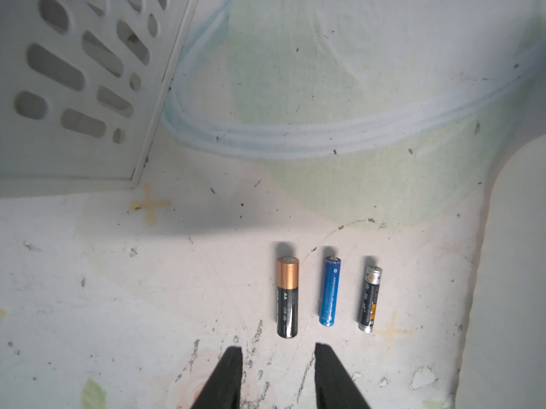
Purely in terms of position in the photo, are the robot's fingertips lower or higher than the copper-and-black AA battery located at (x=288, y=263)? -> Lower
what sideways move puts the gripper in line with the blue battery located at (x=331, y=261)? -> Right: 34 mm
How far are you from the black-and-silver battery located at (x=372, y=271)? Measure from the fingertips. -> 85 mm
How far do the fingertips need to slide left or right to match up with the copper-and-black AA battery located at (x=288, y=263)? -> Right: 6 mm
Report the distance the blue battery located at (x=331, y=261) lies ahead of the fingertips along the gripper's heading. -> 57 mm
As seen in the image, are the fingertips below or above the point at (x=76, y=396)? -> Above
